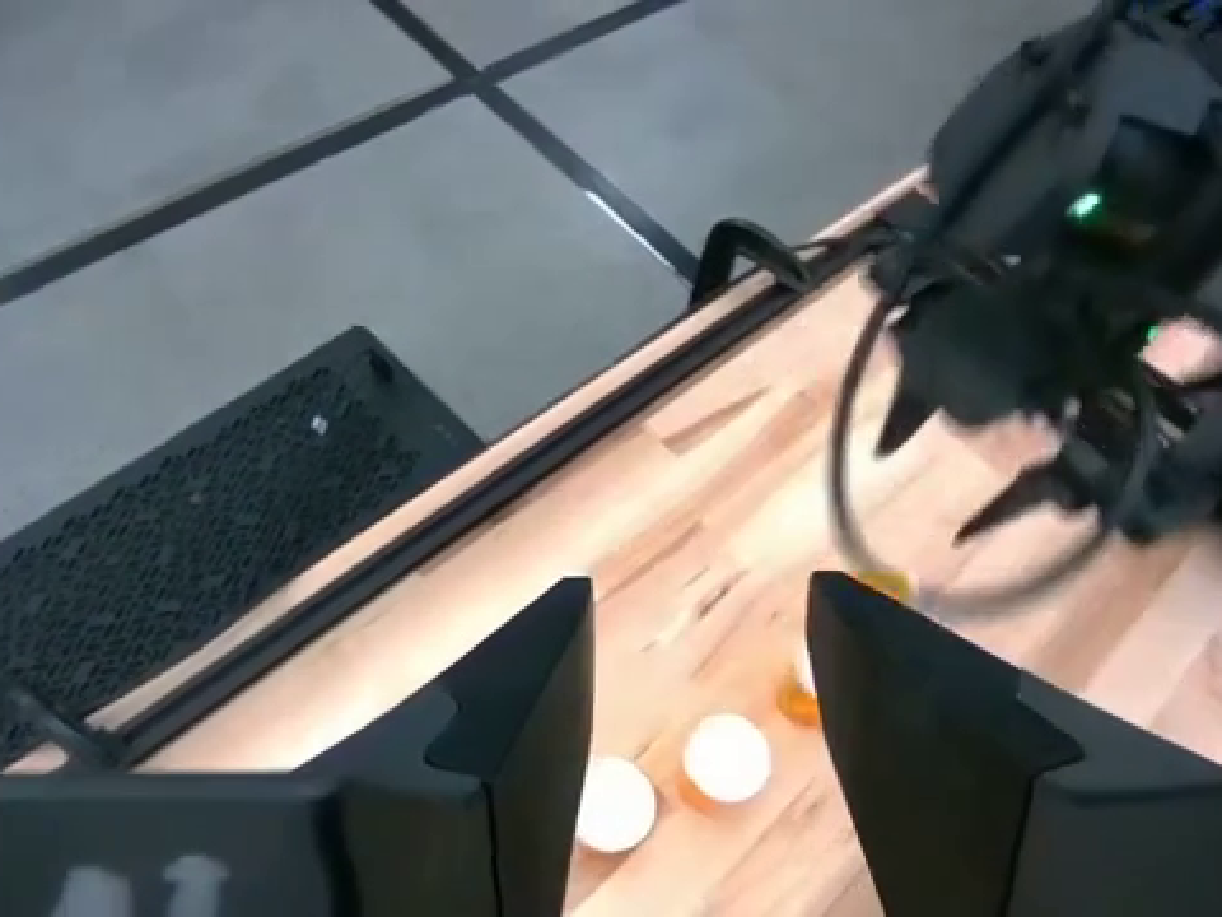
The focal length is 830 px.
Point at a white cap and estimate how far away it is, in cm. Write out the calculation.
Position in the image: (617, 801)
Opposite edges: (610, 851), (626, 761)
Size in the image = sqrt((626 - 610)^2 + (851 - 761)^2) = 91 px
Physical size ≈ 4.5 cm
Distance = focal length * physical size / size in the image = 830 * 4.5 / 91 = 41.0 cm
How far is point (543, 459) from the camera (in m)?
0.597
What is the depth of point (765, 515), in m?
0.608
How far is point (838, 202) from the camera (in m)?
2.056
